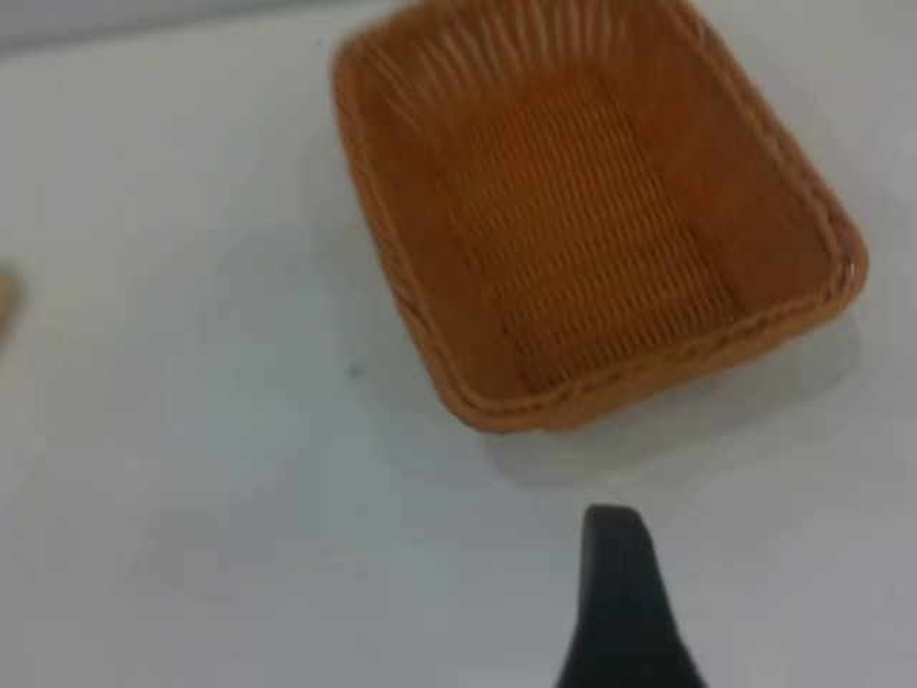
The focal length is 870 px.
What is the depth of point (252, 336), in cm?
53.6
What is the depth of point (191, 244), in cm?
58.1
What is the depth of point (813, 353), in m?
0.450
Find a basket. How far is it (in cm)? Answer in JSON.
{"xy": [603, 225], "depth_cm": 50.7}
